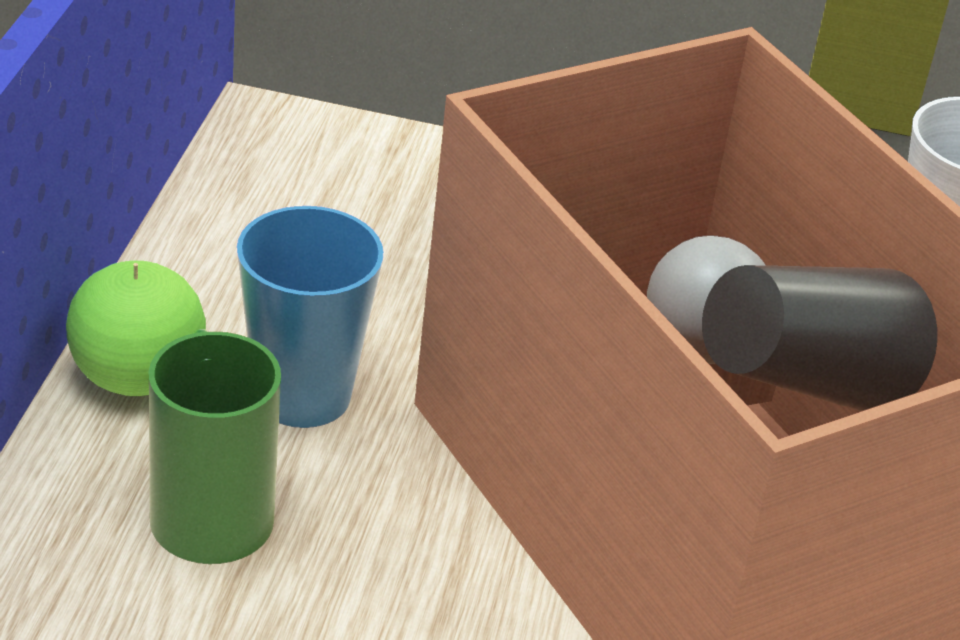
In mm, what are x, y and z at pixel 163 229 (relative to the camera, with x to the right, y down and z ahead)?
(-207, -59, 1315)

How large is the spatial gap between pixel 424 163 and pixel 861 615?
52.6 cm

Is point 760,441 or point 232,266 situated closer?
point 760,441

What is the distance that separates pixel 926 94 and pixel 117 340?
224.9 centimetres

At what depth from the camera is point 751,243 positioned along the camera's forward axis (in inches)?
47.17

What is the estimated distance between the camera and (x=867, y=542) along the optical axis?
96.3 cm

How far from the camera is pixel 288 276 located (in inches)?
46.66

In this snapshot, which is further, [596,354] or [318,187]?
[318,187]

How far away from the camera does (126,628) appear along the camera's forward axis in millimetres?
1050

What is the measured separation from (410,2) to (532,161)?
7.056 ft

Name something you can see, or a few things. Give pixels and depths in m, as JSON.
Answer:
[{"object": "cup", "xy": [823, 331], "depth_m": 0.968}]

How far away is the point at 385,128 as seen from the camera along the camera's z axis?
143.1 centimetres

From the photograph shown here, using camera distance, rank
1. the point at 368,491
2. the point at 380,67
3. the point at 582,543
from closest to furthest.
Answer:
1. the point at 582,543
2. the point at 368,491
3. the point at 380,67

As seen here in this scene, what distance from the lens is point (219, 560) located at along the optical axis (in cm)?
109.0

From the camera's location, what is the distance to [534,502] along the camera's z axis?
3.597 ft

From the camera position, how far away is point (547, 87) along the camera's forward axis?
109.4 cm

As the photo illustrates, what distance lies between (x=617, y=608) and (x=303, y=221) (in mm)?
297

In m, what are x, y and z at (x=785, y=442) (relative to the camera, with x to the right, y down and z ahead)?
(0.134, 0.054, 0.881)
